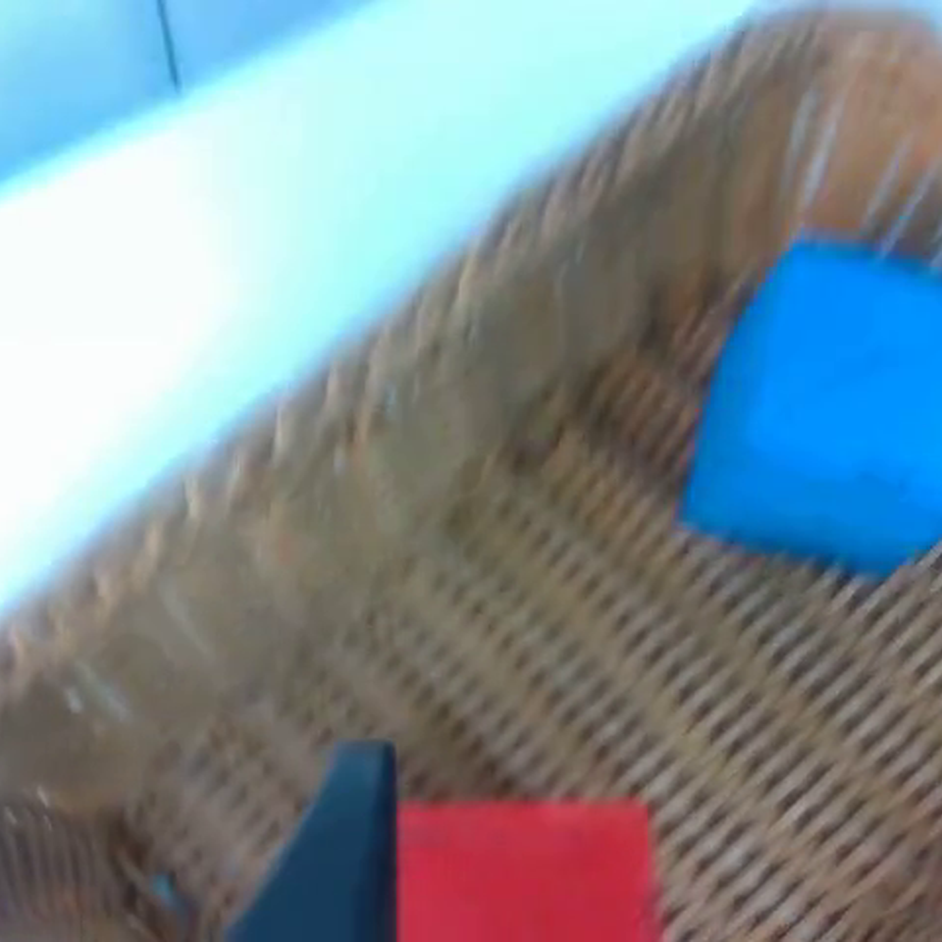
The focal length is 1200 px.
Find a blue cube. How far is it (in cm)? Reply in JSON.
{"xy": [840, 411], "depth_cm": 24.6}
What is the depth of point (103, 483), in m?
0.31
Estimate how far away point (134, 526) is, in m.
0.24
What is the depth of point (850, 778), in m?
0.27
